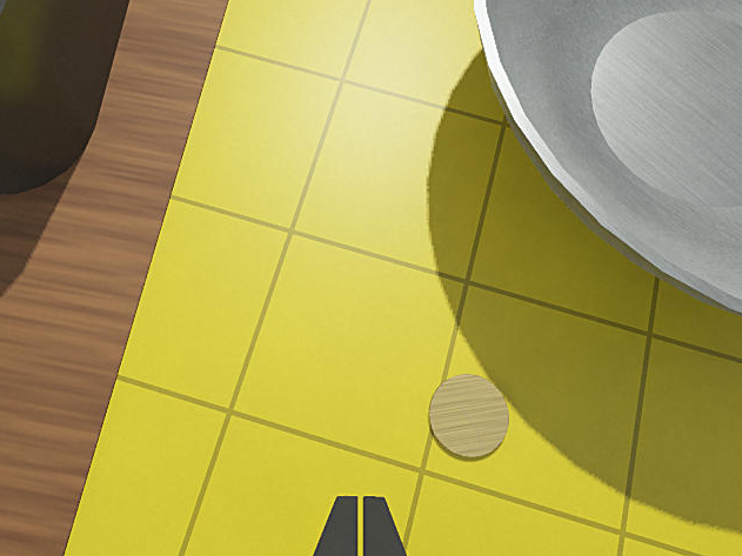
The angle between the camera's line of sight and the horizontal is 75 degrees.
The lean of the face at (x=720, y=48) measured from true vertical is 90 degrees.
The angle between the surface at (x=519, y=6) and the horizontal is 51 degrees.
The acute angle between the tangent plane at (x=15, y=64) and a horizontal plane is 90 degrees.
